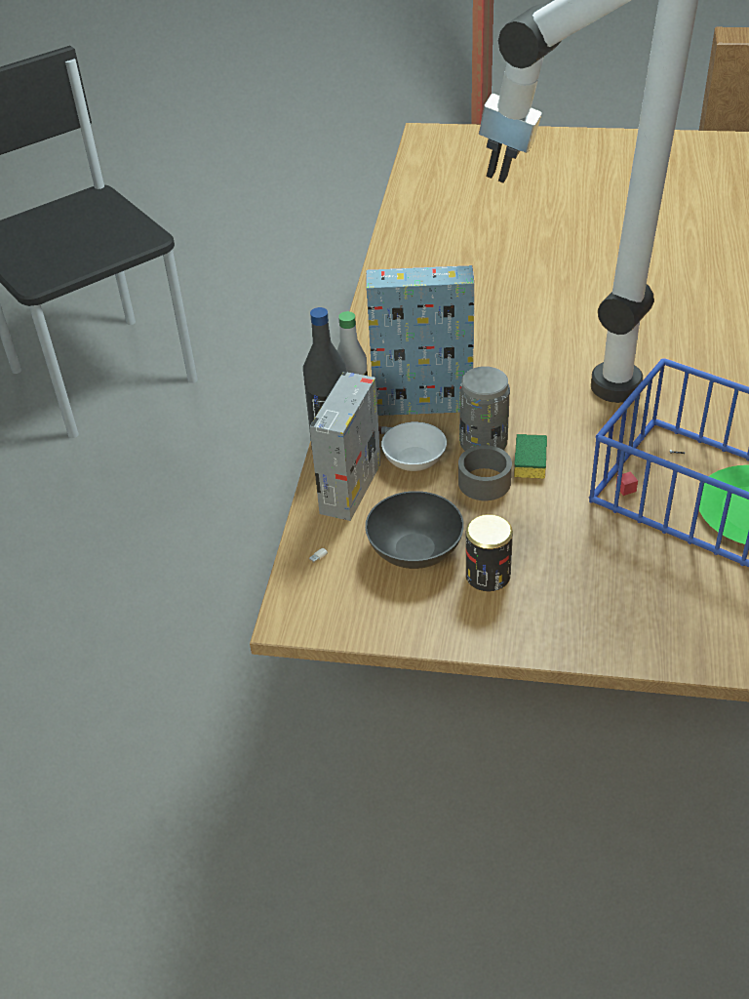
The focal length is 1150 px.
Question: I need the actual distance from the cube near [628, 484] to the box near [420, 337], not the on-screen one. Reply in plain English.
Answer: Close to 0.45 m.

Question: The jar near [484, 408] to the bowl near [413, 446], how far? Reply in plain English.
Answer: 0.17 m or so.

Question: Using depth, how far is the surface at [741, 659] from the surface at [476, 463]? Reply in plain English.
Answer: Around 0.58 m, point to point.

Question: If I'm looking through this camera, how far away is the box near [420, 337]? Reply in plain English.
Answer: It's roughly 2.08 m from the lens.

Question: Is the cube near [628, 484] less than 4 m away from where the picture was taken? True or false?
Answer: true

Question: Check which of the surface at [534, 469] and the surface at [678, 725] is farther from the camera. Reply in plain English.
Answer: The surface at [678, 725], I'd say.

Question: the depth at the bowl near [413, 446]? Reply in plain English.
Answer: Its depth is about 2.13 m.

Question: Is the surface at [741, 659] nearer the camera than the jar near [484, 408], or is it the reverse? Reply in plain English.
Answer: The surface at [741, 659] is closer.

